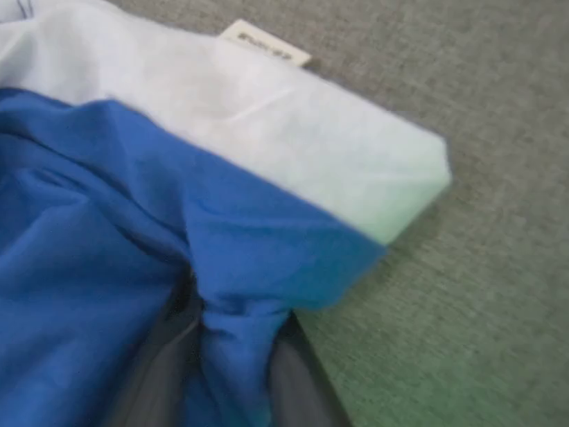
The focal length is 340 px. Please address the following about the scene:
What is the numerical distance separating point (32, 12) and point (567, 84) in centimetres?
15.2

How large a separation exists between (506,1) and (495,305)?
0.251 ft

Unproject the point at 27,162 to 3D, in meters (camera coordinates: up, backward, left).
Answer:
(0.015, -0.087, 0.073)

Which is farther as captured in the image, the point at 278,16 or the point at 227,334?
the point at 278,16

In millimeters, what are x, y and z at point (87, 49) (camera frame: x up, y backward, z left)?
(44, -84, 52)

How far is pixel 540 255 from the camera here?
0.293 feet

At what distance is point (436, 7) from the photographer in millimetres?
97

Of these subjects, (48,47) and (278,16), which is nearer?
(48,47)

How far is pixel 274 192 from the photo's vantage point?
0.08 m

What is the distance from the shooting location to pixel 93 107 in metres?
0.08

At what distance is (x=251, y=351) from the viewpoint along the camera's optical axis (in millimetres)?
73

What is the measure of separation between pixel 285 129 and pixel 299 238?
0.084 ft

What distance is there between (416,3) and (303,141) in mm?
53

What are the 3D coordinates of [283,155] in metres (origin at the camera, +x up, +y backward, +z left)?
(0.013, -0.081, 0.000)

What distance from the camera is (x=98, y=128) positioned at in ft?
0.28

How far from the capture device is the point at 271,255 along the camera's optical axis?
7.8 centimetres

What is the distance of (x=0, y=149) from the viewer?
8.6 cm

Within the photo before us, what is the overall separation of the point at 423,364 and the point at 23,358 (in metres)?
0.10

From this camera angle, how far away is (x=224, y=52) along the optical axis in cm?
8.6

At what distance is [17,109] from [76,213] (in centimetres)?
3.6
